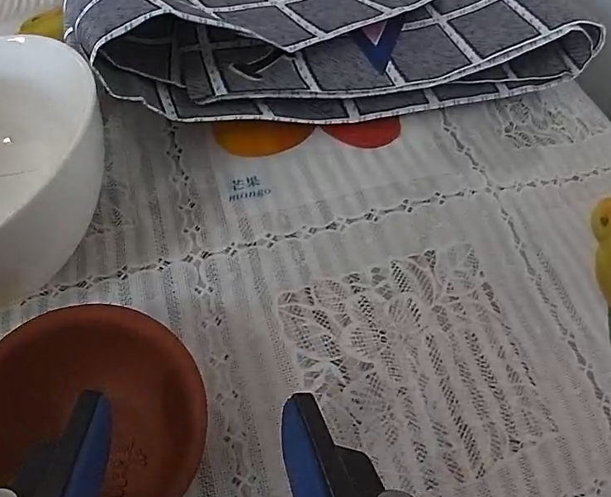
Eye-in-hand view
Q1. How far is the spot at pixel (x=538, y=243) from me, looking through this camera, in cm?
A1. Looks like 19 centimetres.

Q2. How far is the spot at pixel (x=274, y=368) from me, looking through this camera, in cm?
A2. Looks like 16 centimetres.

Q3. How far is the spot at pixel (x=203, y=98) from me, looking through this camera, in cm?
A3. Looks like 19 centimetres.

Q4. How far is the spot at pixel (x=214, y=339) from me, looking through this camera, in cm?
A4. Looks like 16 centimetres.

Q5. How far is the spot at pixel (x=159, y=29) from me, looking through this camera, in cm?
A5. Looks like 22 centimetres.

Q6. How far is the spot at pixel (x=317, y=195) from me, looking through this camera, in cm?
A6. Looks like 20 centimetres.

